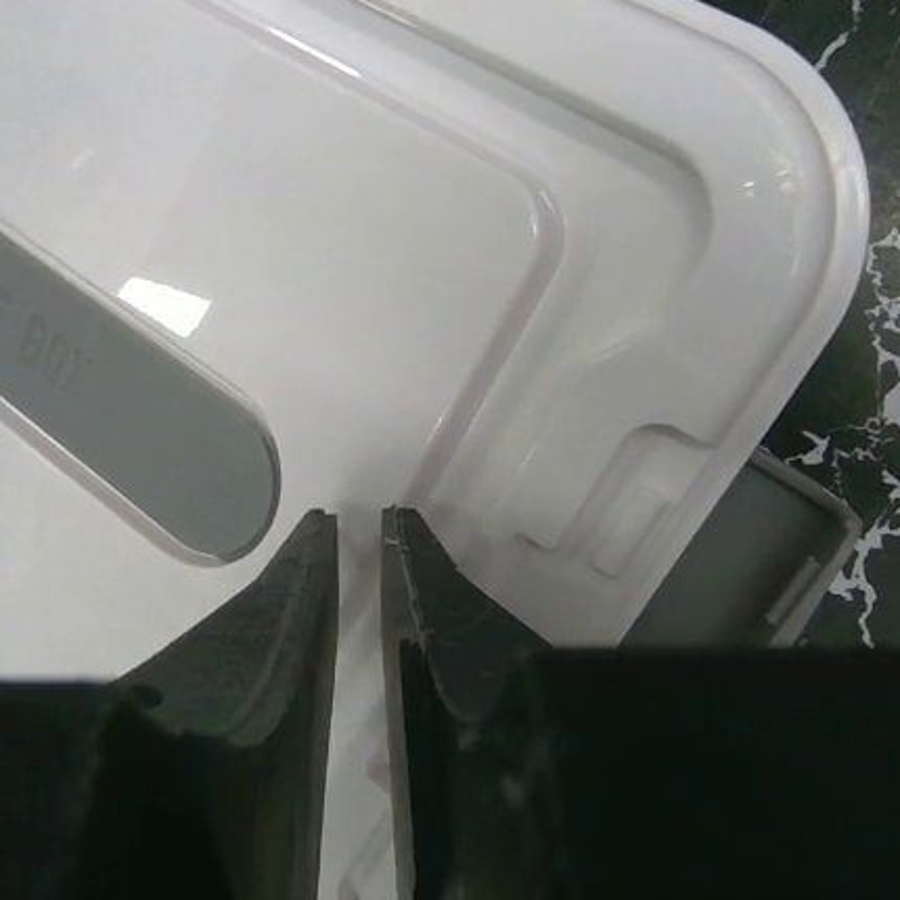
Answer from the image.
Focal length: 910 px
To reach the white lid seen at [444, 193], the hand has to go right.
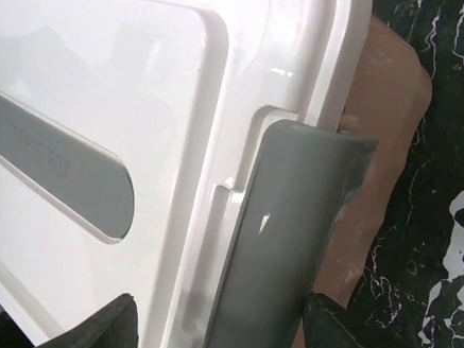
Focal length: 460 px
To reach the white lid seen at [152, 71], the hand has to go left.
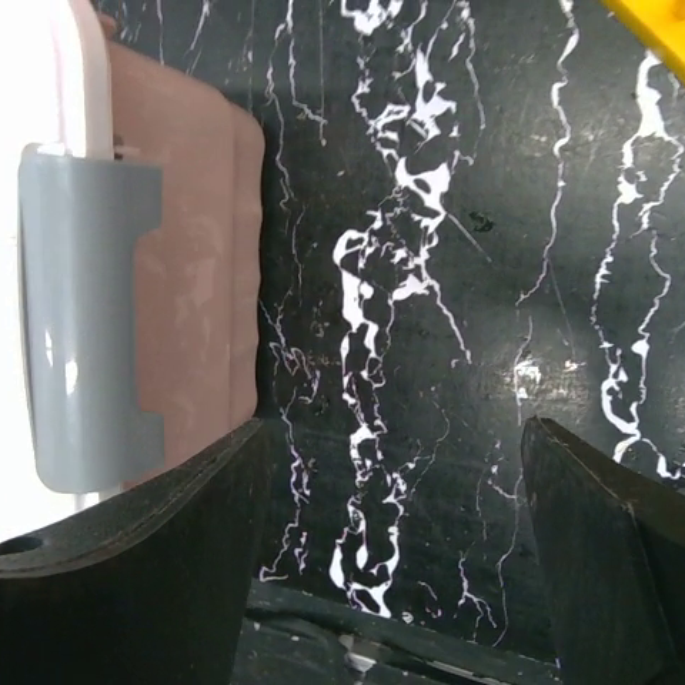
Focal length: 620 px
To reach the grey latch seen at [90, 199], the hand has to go left.
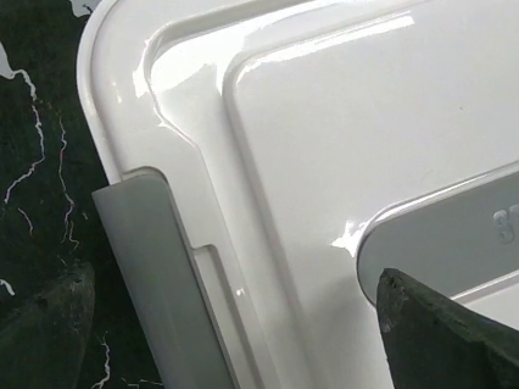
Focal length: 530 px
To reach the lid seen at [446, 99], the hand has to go right.
